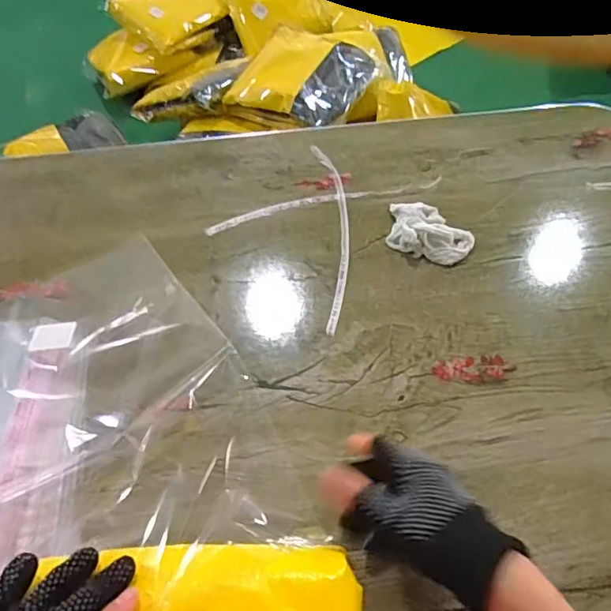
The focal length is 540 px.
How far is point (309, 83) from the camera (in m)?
1.088
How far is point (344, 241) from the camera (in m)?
0.594
